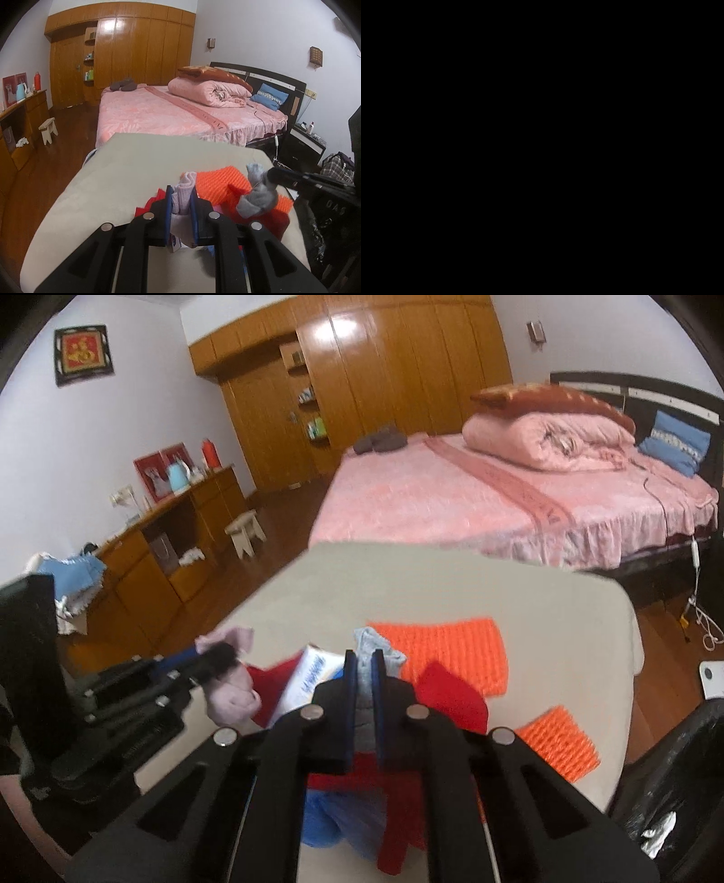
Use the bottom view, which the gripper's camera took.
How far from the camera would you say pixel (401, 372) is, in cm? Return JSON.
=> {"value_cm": 229}
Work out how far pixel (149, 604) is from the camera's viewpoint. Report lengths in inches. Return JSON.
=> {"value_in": 47}
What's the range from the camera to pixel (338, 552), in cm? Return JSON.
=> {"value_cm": 52}
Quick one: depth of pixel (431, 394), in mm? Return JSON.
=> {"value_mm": 2430}
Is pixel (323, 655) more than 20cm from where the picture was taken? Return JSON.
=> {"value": true}
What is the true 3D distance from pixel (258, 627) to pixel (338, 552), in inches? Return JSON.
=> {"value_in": 8}
